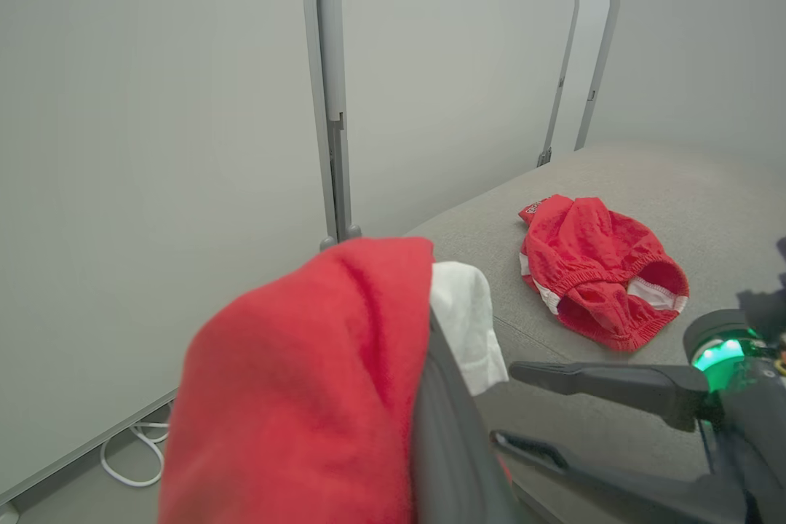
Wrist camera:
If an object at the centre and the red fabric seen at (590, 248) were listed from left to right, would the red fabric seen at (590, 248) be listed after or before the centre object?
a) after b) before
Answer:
a
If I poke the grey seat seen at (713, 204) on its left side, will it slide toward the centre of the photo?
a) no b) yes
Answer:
a
